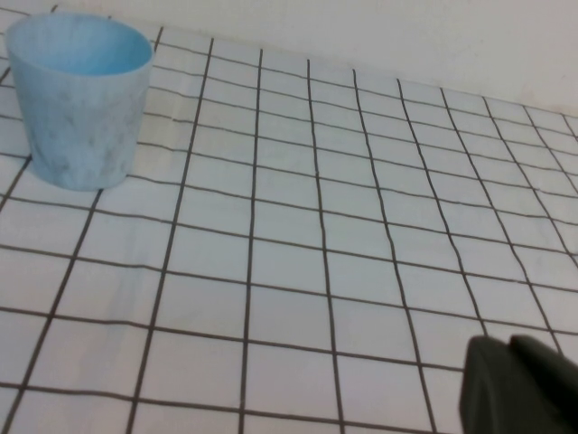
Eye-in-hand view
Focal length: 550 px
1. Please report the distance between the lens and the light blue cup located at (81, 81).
Approximately 28.1 centimetres.
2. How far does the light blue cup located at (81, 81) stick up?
It stands 8.6 centimetres high.
